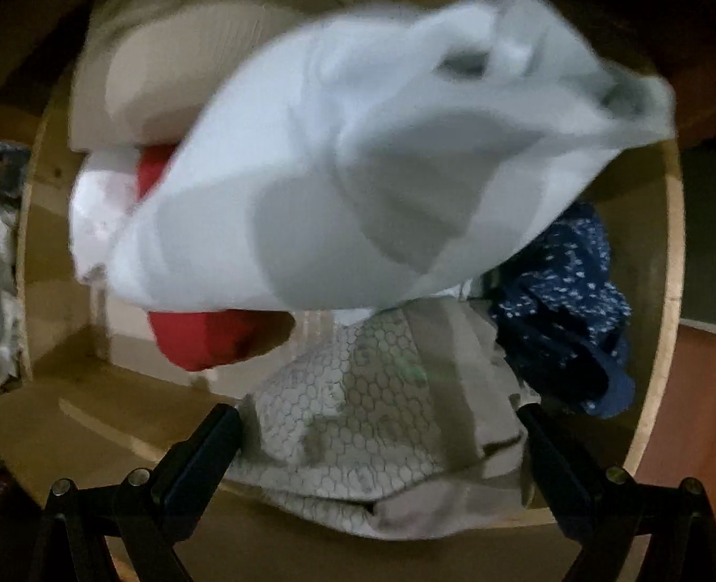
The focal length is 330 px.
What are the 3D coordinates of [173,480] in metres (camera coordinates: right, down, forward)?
(-0.048, 0.047, 0.063)

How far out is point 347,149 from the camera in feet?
0.205

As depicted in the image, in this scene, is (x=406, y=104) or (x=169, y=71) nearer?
(x=406, y=104)

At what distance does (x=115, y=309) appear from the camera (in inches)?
7.74

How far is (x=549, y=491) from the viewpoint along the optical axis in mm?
67

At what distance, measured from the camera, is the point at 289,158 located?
0.065 metres

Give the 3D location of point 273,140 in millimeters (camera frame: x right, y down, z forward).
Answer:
(-18, -33, 63)

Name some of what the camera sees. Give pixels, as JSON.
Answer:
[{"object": "crumpled white garment", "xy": [359, 175]}, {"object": "drawer", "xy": [669, 323]}, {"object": "folded grey honeycomb-patterned garment", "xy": [359, 429]}]

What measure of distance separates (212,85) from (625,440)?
248 millimetres

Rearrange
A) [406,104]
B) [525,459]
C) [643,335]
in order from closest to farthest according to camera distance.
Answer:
[406,104] → [525,459] → [643,335]

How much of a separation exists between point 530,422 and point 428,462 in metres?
0.037

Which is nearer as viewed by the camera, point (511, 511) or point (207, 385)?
point (511, 511)

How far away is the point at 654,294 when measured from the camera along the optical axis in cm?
9.6

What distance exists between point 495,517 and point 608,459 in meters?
0.087

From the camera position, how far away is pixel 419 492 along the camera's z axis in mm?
72

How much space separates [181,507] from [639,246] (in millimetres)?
197

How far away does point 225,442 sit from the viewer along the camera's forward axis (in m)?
0.090

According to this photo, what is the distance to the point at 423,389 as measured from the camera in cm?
8.7
